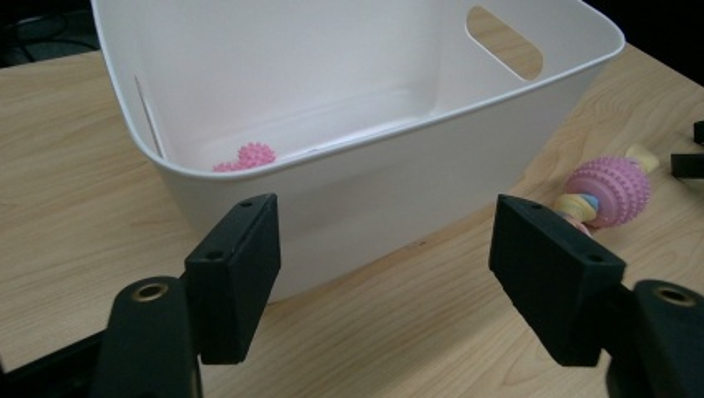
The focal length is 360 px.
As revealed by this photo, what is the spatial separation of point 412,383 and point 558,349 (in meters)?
0.173

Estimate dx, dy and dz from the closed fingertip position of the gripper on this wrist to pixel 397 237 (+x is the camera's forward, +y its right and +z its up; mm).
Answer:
(130, 21, -19)

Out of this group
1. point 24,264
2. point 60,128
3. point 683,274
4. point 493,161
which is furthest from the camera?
point 60,128

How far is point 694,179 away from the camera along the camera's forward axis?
35.4 cm

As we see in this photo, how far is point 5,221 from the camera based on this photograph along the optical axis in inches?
10.19

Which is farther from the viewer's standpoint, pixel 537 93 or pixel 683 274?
pixel 683 274

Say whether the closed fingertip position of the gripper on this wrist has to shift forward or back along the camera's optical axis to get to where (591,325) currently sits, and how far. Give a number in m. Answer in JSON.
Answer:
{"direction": "back", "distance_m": 0.044}

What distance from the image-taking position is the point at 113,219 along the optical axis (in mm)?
266

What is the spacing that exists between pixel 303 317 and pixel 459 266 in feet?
0.402

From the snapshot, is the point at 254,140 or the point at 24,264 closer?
the point at 24,264

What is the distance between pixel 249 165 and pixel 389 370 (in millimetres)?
174

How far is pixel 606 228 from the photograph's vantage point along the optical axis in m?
0.290

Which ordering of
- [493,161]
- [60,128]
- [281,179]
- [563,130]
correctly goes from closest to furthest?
1. [281,179]
2. [493,161]
3. [60,128]
4. [563,130]

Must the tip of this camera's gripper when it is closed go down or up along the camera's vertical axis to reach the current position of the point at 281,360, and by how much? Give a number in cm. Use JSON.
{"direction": "down", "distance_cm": 9.3}

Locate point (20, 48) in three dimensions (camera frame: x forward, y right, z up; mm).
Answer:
(1376, -1271, 578)

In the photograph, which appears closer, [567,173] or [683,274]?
[683,274]

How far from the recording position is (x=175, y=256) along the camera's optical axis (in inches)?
10.03

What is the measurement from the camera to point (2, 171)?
0.283 meters

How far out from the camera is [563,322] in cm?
7.2

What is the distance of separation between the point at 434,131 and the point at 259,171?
0.245 ft

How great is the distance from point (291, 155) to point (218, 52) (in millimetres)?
98

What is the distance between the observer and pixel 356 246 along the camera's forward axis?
22.1 cm

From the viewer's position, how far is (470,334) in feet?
0.804

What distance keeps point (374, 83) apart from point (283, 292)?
0.228 metres

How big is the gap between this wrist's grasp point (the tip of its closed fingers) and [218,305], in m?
0.059

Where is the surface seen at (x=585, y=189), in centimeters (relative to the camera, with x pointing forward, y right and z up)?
(28.0, 18.2, 0.7)

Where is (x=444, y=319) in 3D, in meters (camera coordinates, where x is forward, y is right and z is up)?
(0.249, 0.064, -0.083)
